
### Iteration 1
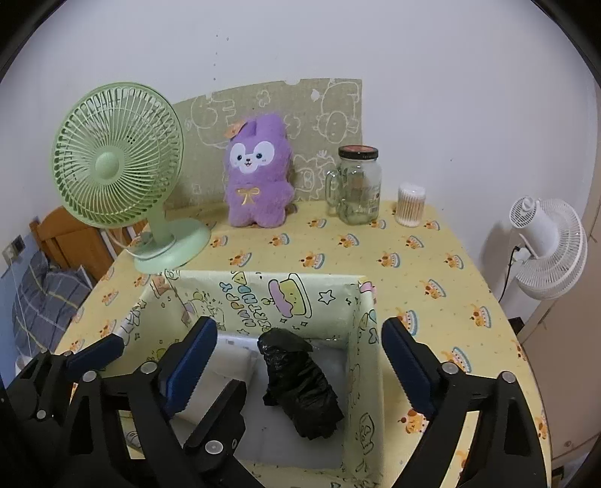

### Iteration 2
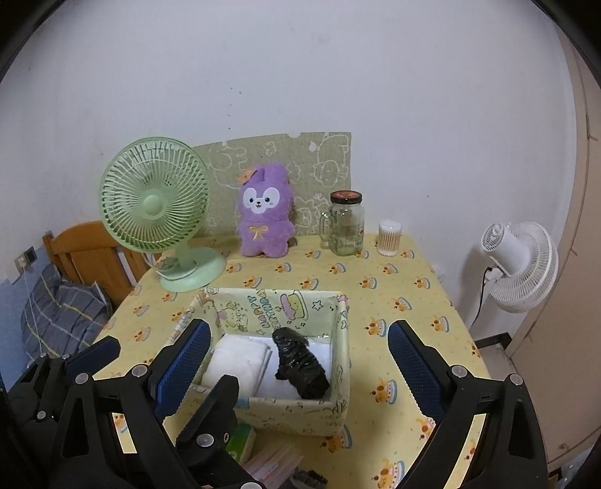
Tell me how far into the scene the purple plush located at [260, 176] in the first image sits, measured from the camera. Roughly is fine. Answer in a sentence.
The purple plush located at [260, 176] in the first image sits about 39 cm away.


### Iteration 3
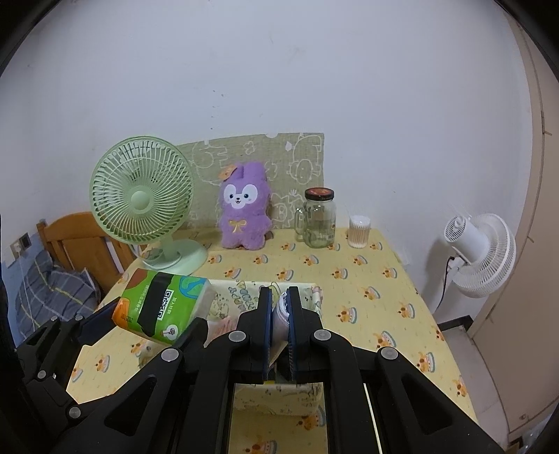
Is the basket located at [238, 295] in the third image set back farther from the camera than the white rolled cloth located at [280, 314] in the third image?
Yes.


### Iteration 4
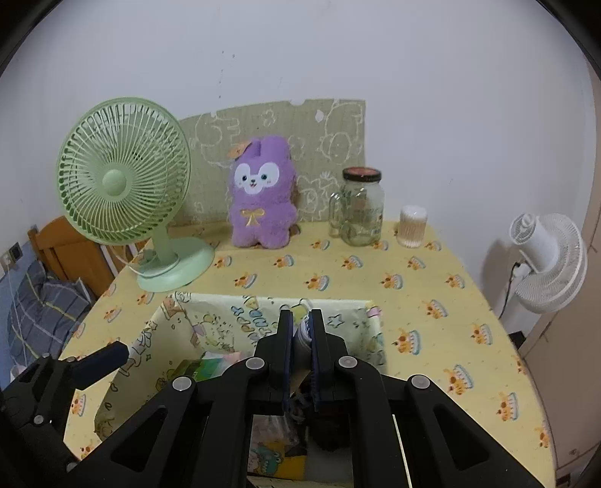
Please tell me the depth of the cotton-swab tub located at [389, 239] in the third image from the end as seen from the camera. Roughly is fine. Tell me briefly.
Somewhere near 51 cm.

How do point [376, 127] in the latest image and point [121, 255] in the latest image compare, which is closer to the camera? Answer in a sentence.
Point [376, 127] in the latest image is closer.

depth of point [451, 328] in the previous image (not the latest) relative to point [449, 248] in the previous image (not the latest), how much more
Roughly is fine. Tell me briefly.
Approximately 29 cm.

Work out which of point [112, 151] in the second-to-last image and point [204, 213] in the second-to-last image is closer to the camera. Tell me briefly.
Point [112, 151] in the second-to-last image, I think.

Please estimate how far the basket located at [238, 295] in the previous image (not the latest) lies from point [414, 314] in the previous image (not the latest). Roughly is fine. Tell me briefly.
Somewhere around 31 cm.

